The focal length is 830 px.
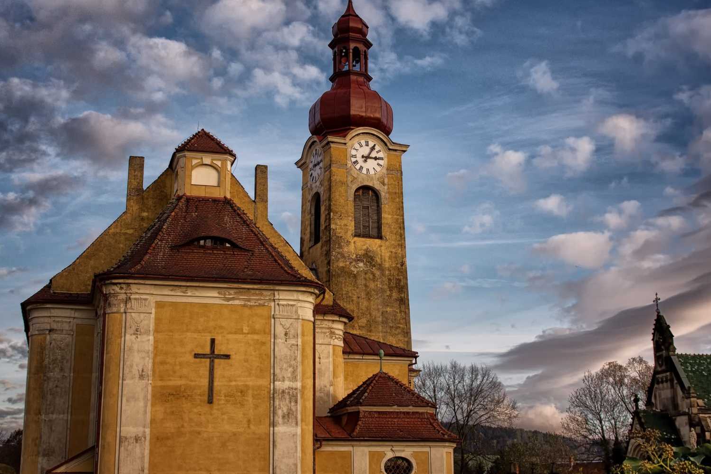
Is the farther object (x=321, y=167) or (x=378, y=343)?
(x=321, y=167)

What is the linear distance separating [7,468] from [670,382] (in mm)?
35881

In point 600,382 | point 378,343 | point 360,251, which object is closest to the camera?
point 378,343

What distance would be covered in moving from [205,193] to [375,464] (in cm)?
1134

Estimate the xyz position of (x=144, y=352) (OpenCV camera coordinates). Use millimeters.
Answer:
(-6138, 3355, 24206)

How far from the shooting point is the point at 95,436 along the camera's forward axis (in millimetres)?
24165

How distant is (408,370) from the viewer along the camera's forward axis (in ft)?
122

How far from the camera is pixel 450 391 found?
223 ft

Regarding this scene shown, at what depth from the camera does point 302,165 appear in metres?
51.2

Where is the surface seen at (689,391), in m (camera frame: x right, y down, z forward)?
(18.09, 8.34, 44.71)

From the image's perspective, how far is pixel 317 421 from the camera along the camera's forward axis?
27.6 metres

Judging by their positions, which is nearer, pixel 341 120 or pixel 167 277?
pixel 167 277

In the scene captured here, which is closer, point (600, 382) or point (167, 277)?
point (167, 277)

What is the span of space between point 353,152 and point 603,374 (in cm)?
3358

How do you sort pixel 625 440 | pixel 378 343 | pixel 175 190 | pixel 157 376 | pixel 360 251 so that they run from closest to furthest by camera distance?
pixel 157 376, pixel 175 190, pixel 378 343, pixel 360 251, pixel 625 440

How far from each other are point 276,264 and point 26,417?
1012 centimetres

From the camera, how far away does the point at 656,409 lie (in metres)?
49.0

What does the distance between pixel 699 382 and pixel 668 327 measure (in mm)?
3752

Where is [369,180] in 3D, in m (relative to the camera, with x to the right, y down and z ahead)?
(0.76, -3.19, 46.94)

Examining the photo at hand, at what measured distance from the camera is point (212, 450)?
23772 millimetres

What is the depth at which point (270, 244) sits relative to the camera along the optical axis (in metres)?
27.9

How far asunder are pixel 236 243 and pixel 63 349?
7.41 metres

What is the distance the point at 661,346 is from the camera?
160 ft
